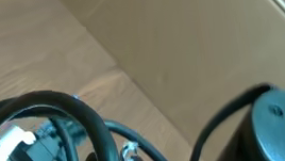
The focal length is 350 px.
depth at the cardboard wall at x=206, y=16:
88.1 cm
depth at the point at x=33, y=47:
79.9 cm
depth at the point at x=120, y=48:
100.3 cm
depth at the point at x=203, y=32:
90.0 cm
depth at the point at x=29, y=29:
82.9 cm
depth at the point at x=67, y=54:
87.5 cm
